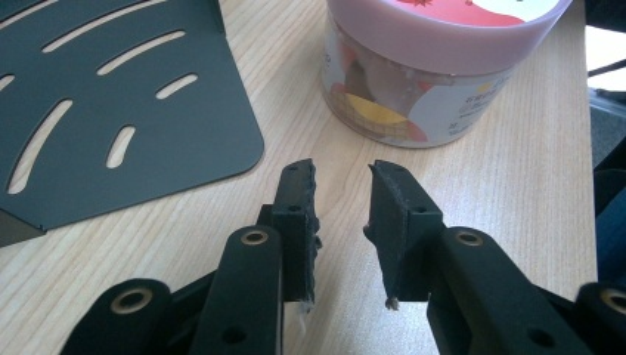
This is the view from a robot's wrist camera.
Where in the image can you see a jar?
436,65
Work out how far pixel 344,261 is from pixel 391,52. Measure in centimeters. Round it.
9 cm.
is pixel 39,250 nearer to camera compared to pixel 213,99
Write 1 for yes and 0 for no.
1
